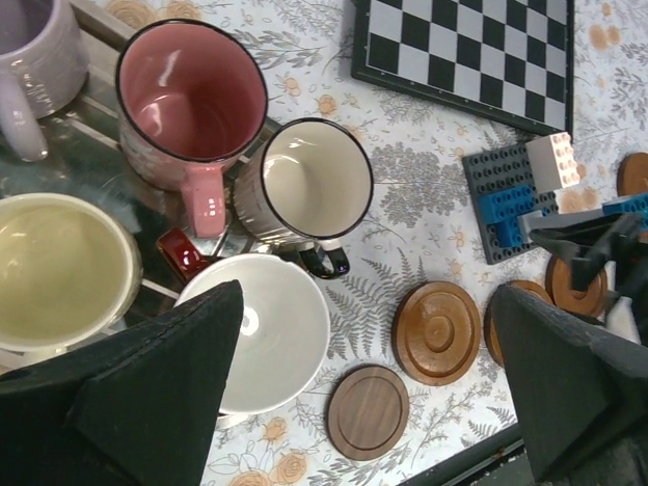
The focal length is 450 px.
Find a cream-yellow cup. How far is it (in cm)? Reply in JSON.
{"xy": [37, 273], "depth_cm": 31.0}
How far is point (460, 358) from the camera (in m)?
0.48
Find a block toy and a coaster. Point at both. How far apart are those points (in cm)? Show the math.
Block toy: at (551, 153), depth ~ 51.7 cm
Coaster: at (435, 330), depth ~ 47.2 cm
Offset across the image ~ 24.3 cm
Depth offset = 51.7 - 47.2 = 4.5 cm
Total distance = sqrt(offset across the image**2 + depth offset**2) = sqrt(24.3**2 + 4.5**2) = 24.7 cm
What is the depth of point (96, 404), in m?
0.07
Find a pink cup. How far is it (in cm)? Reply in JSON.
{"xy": [190, 85], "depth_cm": 34.3}
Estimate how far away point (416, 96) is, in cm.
47.2
